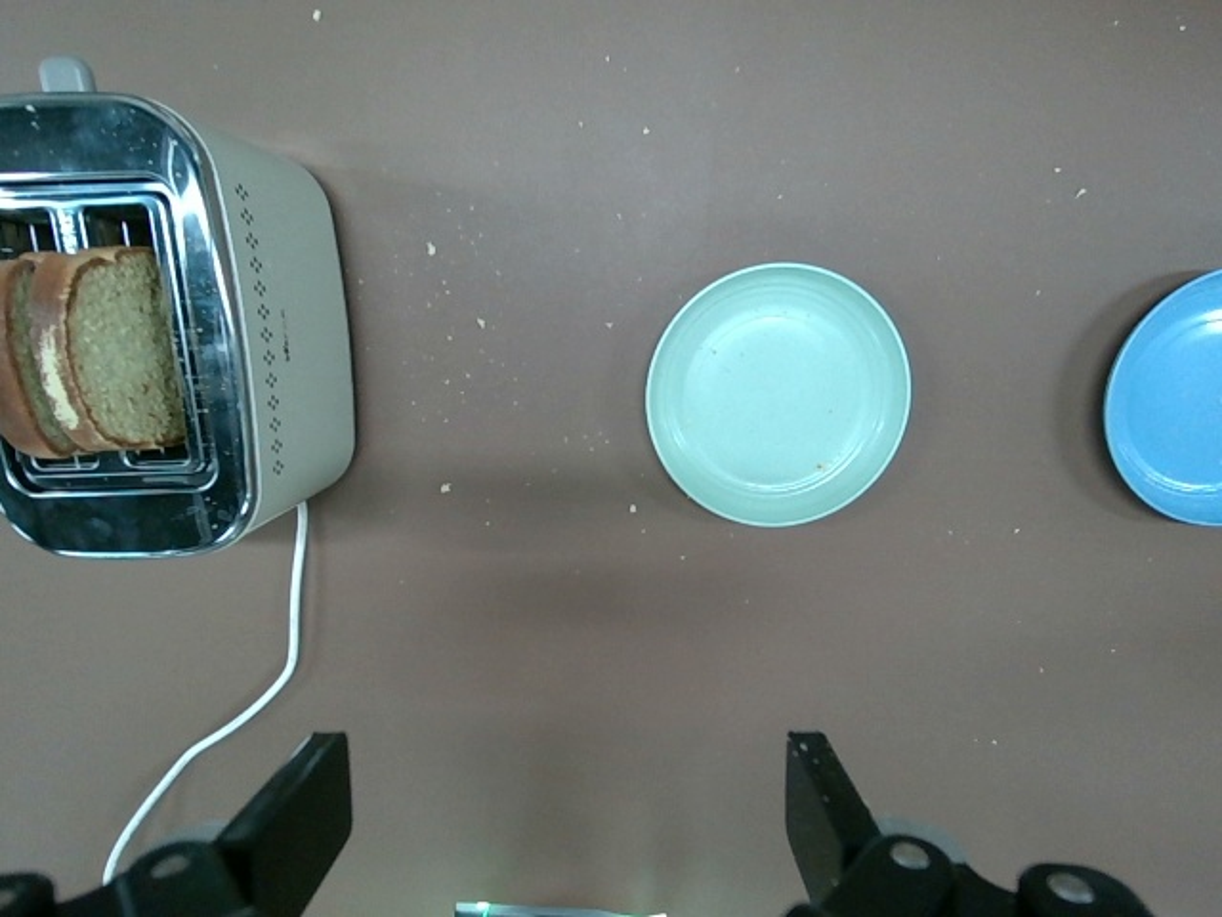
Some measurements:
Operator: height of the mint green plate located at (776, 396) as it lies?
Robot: Its top is 17 millimetres up.
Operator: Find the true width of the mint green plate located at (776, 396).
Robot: That'd be about 199 millimetres.
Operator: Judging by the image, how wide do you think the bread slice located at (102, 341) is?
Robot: It's about 70 millimetres across.
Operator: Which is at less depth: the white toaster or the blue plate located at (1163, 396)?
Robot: The white toaster is nearer the lens.
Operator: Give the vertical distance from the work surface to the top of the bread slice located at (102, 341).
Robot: Its top is 229 millimetres up.
